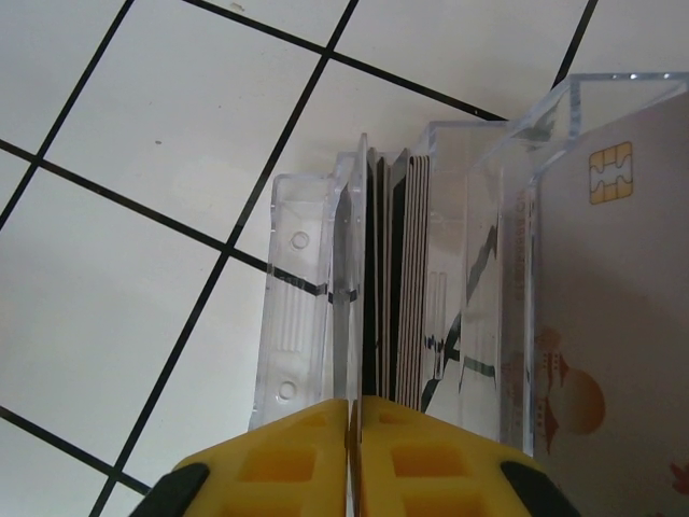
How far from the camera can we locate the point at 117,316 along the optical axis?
0.586 feet

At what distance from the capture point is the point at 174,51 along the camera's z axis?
19.7cm

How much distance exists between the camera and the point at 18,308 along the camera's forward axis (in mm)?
181

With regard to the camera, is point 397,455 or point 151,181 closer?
point 397,455

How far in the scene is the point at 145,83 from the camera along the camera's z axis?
0.640 ft

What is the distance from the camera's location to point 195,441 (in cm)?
16.9

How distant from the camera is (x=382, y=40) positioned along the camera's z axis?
19.3 centimetres

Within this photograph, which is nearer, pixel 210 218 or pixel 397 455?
pixel 397 455

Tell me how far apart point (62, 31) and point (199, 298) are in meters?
0.147

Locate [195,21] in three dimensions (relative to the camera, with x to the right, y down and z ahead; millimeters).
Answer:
(-70, -114, 199)

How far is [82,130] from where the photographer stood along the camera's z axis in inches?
7.59

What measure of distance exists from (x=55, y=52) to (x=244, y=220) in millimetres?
126

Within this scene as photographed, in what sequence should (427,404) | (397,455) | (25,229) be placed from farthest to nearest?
(25,229) → (427,404) → (397,455)

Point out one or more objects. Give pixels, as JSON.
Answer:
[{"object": "thin credit card", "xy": [385, 269]}, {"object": "chip card", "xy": [614, 324]}]

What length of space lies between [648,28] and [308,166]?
0.537ft

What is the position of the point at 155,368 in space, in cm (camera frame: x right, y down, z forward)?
(-7.8, 4.4, 17.4)

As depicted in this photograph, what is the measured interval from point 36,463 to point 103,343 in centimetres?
5.4

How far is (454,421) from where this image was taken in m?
0.165
